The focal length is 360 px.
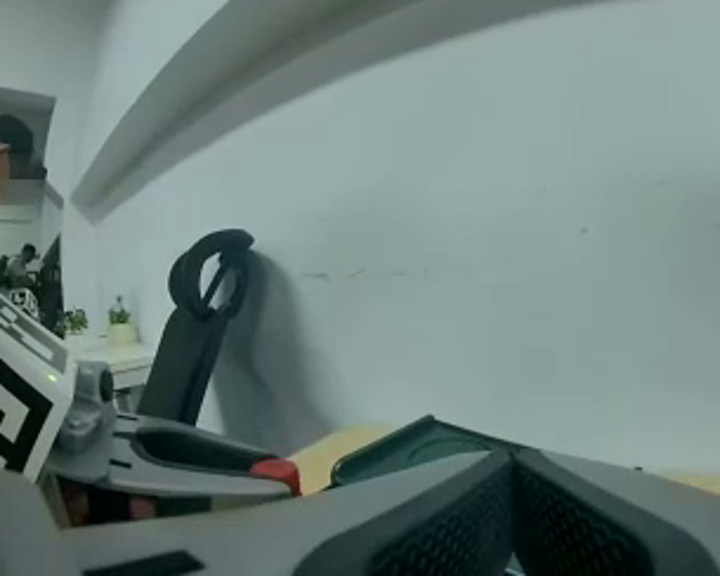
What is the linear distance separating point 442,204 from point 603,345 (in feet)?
0.914

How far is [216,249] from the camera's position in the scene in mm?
644

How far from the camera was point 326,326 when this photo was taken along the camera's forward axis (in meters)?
0.649

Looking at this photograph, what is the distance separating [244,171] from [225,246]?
252 millimetres

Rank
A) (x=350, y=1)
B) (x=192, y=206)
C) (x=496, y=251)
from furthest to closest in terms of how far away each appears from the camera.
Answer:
(x=192, y=206)
(x=350, y=1)
(x=496, y=251)

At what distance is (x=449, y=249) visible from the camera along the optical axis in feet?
1.523

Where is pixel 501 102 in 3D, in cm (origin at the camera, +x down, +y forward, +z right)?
(-24.1, 39.9, 16.4)

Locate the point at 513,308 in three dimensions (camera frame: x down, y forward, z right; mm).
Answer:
(26, 404, 181)

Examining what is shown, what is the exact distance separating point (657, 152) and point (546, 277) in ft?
0.639

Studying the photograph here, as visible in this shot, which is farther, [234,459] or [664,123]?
[664,123]

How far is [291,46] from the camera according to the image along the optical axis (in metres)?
0.721

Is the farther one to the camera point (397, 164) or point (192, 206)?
point (192, 206)

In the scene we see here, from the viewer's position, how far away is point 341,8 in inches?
23.76

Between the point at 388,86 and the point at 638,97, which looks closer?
the point at 638,97

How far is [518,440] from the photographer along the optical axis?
0.408 m

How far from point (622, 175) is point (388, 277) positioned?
0.353 metres

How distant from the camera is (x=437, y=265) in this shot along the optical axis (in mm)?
479

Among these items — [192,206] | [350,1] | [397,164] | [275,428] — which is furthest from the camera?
[192,206]

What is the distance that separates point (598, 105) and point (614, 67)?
5.3 cm

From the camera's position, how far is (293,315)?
714 millimetres

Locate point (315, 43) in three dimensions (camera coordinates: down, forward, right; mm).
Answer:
(-473, 664, -122)

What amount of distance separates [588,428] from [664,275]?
205mm

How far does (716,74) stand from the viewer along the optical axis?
21.1 centimetres
